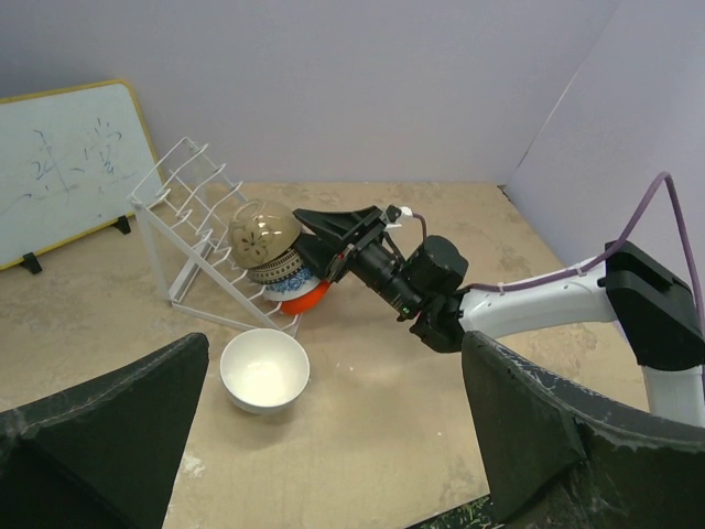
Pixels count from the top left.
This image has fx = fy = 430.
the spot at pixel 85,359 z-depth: 57.3 cm
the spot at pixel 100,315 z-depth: 62.1 cm
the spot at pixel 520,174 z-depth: 120.0 cm
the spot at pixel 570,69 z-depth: 100.6 cm
